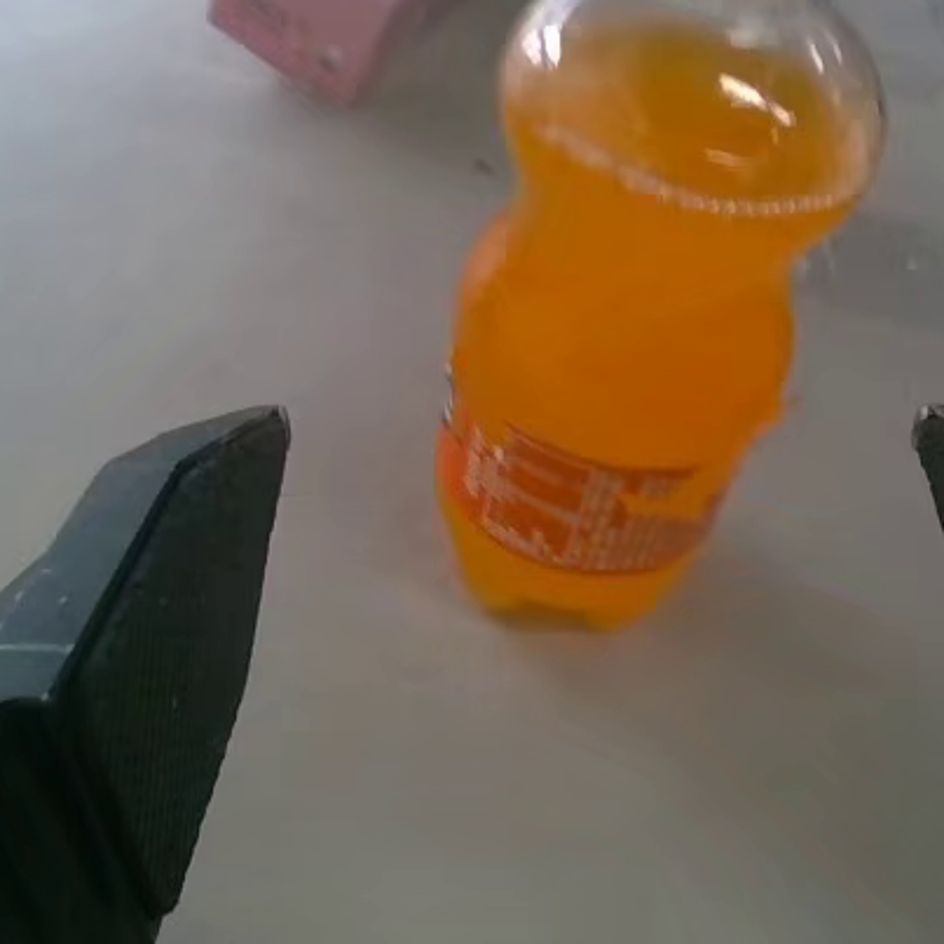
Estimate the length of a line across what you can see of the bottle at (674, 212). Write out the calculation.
True size ~ 4.2 cm
Endpoints: (517, 184), (822, 239)
Apparent size = sqrt((822 - 517)**2 + (239 - 184)**2) = 310 px
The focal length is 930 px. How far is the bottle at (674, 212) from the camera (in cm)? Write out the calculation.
Depth = focal length * true size / apparent size = 930 * 4.2 / 310 = 12.6 cm
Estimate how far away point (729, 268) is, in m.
0.12
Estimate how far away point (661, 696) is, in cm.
18.3
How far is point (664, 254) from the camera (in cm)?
12.3
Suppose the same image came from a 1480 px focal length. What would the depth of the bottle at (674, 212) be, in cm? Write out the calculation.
Depth = focal length * true size / apparent size = 1480 * 4.2 / 310 = 20.1 cm
